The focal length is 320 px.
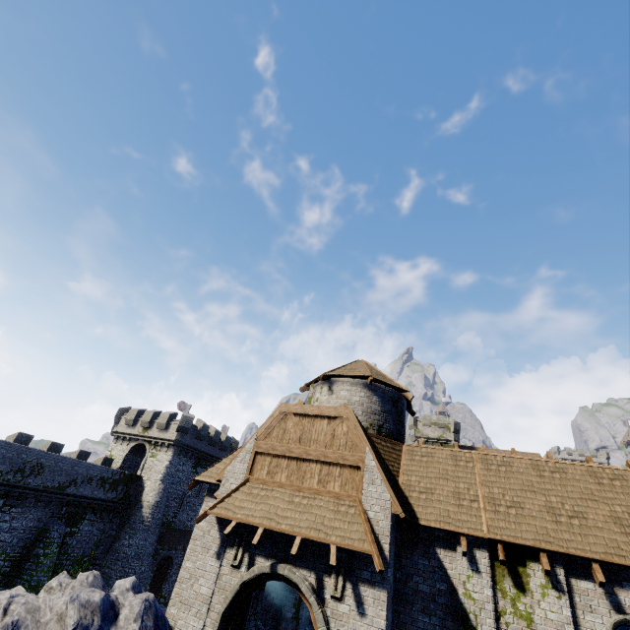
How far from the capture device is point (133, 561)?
1128 inches

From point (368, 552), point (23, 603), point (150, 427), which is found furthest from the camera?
point (150, 427)

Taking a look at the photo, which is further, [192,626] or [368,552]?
[192,626]

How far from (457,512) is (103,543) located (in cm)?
3456

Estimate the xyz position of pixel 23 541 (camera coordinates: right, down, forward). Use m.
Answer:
(-22.54, 17.52, 24.33)

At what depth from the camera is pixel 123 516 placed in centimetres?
3173

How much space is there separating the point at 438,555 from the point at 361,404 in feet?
21.0

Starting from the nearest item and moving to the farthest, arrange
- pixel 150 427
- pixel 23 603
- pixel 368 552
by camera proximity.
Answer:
pixel 368 552
pixel 23 603
pixel 150 427

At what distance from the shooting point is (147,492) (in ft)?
105

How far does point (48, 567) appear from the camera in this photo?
24562 mm

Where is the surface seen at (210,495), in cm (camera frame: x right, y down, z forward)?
(-499, 861, 1501)

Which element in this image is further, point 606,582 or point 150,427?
point 150,427

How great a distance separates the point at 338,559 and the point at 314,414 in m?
4.59

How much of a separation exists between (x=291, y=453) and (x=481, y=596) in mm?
7463

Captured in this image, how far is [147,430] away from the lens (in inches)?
1435

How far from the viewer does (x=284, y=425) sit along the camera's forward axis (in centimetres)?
1265

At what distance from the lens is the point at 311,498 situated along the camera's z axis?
10.6 meters

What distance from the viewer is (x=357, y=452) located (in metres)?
11.2

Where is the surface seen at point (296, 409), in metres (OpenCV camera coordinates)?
(-0.74, 3.85, 12.77)

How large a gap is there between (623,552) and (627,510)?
1700 mm

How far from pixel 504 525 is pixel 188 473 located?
3462 centimetres

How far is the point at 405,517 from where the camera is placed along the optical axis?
9781mm
